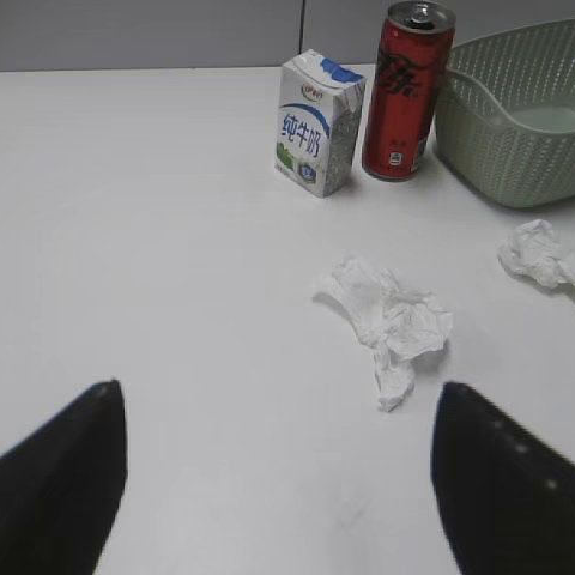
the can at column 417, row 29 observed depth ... 456 millimetres
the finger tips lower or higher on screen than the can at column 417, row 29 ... lower
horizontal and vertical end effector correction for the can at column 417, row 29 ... right: 110 millimetres, then up: 87 millimetres
